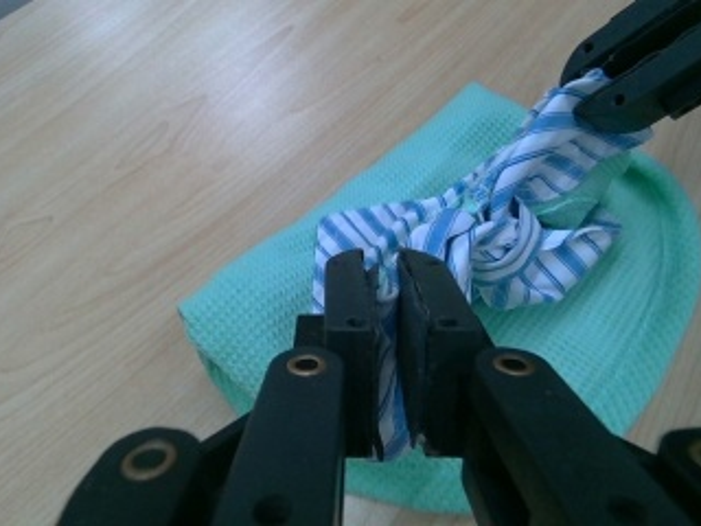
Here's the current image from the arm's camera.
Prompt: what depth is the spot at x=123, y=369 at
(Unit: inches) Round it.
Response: around 7 in

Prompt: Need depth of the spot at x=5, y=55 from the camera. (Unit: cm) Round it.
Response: around 29 cm

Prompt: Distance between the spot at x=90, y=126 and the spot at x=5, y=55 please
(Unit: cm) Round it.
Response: around 11 cm

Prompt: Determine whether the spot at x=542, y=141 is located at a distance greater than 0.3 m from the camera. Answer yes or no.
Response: no

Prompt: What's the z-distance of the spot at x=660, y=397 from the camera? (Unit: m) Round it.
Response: around 0.16 m

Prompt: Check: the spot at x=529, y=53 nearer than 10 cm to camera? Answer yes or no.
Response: no

